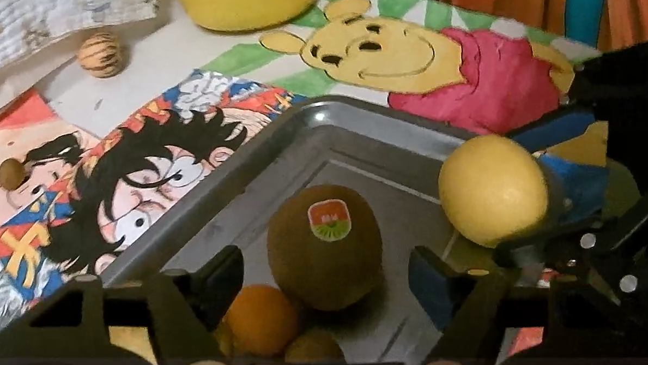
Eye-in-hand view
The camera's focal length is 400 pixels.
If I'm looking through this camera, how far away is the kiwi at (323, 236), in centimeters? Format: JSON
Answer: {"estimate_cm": 17.3}
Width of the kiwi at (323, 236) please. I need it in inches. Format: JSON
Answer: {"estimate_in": 2.1}
